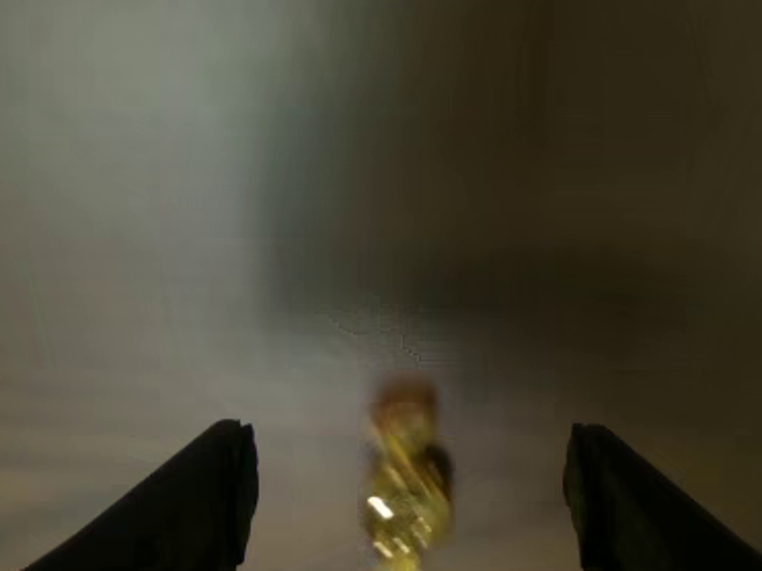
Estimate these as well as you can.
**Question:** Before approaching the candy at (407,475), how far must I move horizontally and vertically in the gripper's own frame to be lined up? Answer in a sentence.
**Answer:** The in-plane displacement from the gripper axis to the candy at (407,475) amounts to 4 millimeters left and 63 millimeters down.

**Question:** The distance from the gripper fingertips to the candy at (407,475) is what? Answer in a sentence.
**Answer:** The gap between the jaw tips and the candy at (407,475) is about 77 millimeters.

